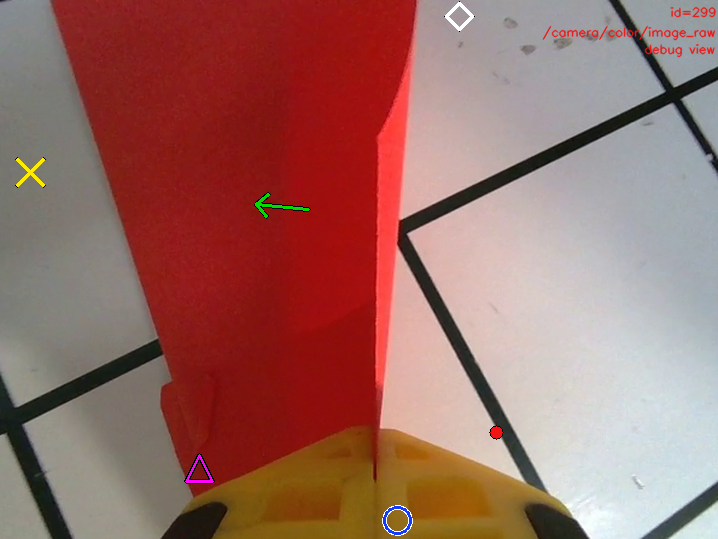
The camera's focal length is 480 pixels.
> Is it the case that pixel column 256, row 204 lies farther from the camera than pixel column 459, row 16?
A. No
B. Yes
A.
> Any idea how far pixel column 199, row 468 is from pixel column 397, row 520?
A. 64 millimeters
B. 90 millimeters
A.
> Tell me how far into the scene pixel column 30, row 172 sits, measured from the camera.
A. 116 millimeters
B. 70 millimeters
A.
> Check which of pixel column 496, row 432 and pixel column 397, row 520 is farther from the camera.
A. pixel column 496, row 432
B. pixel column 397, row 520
A.
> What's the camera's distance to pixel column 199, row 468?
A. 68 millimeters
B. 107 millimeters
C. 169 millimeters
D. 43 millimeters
B.
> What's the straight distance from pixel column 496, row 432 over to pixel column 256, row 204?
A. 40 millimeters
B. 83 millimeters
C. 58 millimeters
B.
